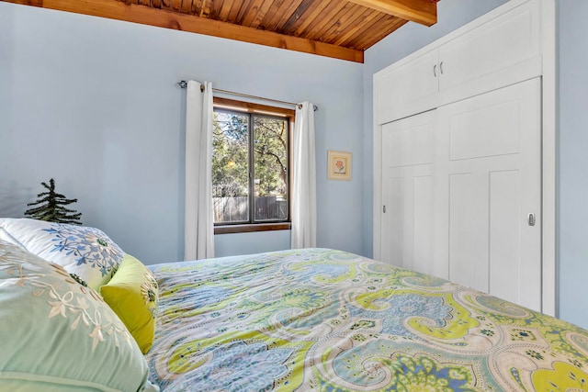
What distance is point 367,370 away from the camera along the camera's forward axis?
690 millimetres

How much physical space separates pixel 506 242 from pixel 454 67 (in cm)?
146

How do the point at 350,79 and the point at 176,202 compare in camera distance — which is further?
the point at 350,79

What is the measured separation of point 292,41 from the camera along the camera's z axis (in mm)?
3086

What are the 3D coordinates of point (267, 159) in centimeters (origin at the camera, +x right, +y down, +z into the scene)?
(-29, -40, 309)

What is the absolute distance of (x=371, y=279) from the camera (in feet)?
4.49

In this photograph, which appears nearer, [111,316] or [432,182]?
[111,316]

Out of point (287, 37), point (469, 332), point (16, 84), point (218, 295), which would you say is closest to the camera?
point (469, 332)

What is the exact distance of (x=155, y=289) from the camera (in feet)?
3.43

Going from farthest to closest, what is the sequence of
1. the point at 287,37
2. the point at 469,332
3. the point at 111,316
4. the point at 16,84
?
the point at 287,37 > the point at 16,84 > the point at 469,332 > the point at 111,316

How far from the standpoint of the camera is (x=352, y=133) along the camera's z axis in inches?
133

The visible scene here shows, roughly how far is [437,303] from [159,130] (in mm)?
2508

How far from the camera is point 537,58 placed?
1827 mm

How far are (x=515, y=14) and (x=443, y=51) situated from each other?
55cm

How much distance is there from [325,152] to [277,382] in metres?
2.78

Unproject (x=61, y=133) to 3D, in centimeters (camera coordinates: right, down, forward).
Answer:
(-187, -50, 226)

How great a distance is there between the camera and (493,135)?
208 cm

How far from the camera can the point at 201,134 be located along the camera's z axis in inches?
102

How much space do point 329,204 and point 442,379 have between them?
264 centimetres

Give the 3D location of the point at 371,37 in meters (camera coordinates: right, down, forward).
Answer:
(0.86, -1.77, 3.13)

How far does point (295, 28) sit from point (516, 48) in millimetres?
1962

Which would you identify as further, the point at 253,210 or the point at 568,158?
the point at 253,210

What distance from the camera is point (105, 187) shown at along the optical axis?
7.79 ft
